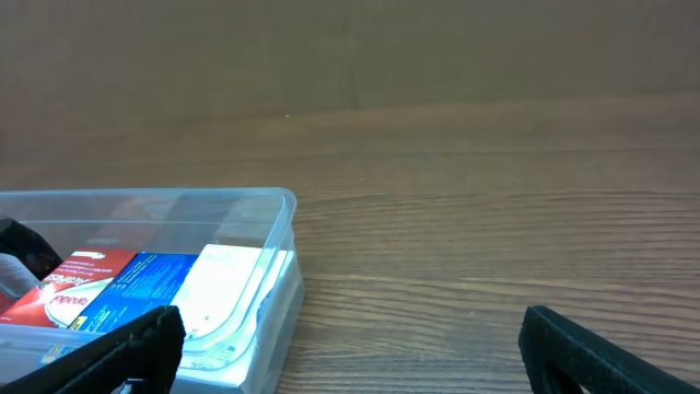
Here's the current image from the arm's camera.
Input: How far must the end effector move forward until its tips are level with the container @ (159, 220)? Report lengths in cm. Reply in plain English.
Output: 20.0 cm from the fingertips.
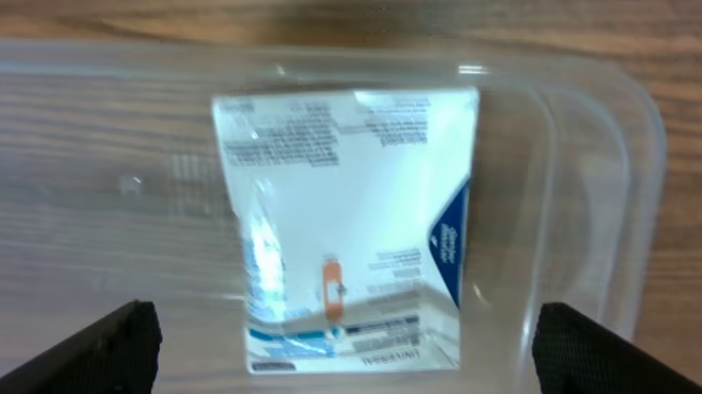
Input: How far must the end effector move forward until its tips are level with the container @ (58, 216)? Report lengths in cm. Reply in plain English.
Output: 11.1 cm from the fingertips.
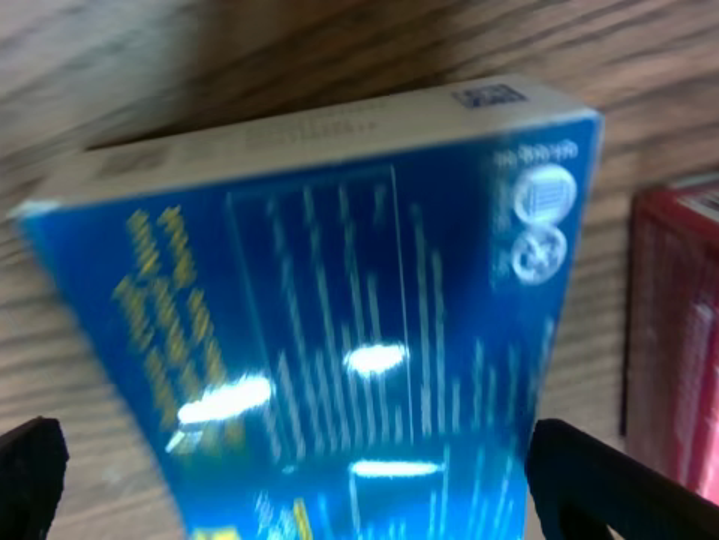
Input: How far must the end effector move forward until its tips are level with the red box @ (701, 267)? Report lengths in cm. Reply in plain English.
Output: 1.0 cm from the fingertips.
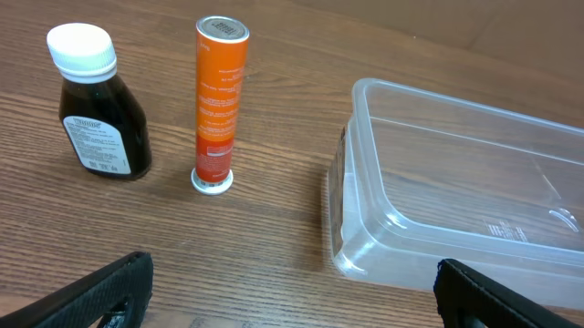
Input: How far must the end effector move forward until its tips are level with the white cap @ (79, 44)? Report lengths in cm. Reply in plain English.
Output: 9.8 cm from the fingertips.
